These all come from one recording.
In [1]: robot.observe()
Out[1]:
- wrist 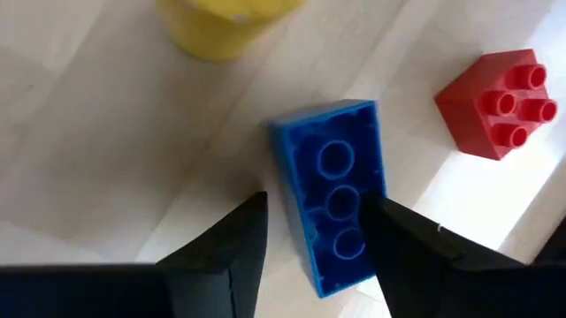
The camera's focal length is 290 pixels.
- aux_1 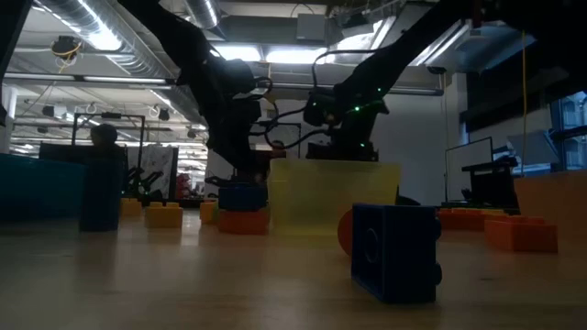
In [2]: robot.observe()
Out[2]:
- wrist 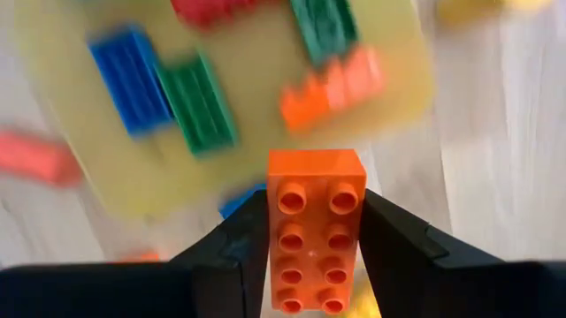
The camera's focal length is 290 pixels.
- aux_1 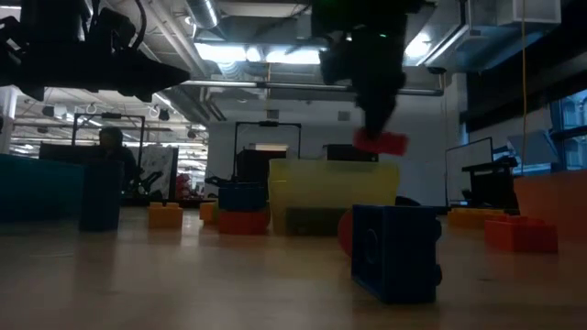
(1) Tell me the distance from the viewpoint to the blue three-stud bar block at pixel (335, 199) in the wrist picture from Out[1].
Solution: 3.8 inches
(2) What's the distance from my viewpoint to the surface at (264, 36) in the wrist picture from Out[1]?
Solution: 3.7 inches
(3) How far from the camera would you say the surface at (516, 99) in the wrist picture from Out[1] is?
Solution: 4.2 inches
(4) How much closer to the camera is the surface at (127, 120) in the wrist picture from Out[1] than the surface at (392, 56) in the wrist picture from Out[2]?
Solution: 4.0 inches
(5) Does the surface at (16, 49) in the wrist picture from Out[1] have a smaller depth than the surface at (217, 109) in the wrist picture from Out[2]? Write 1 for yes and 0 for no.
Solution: 1
